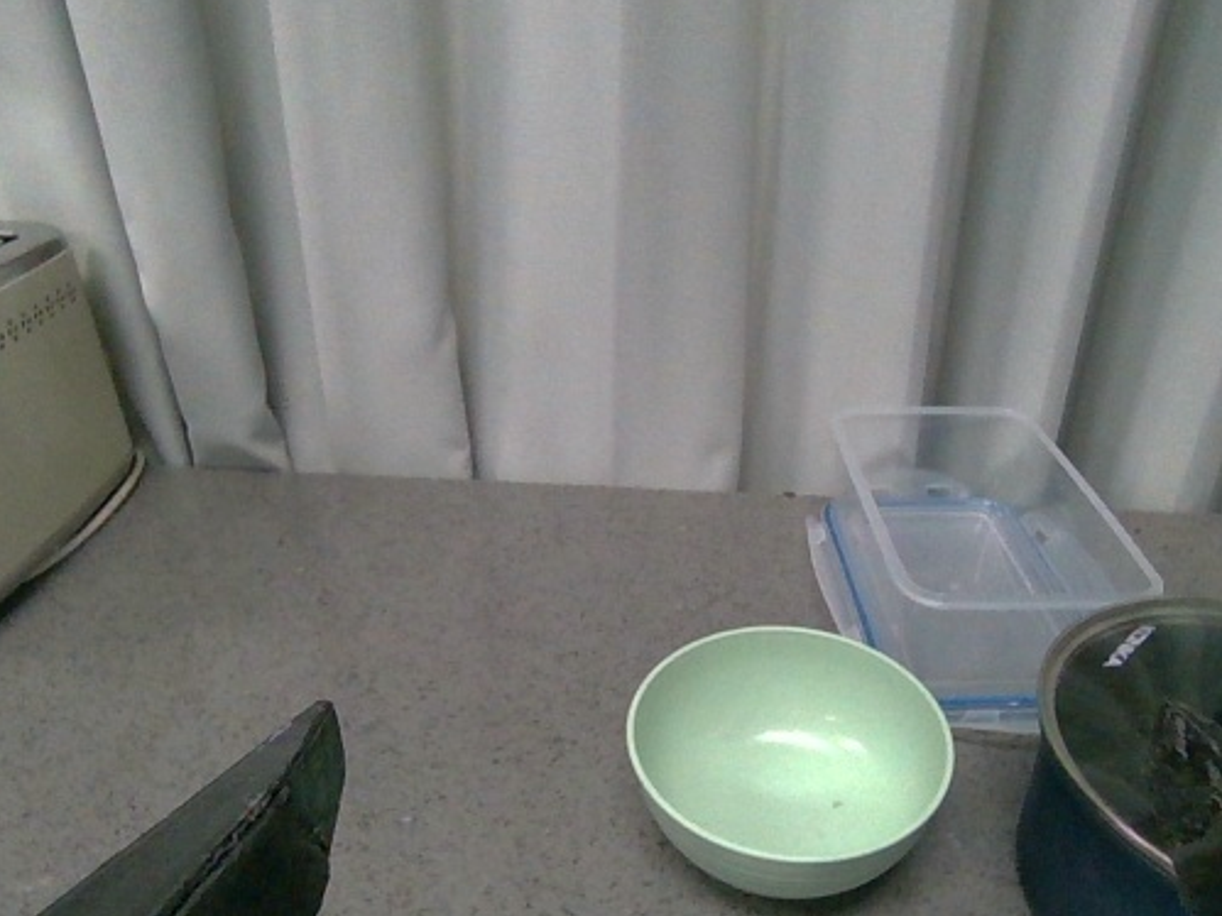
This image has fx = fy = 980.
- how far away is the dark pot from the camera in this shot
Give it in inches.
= 14
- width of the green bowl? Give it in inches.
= 5
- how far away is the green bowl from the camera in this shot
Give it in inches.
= 18
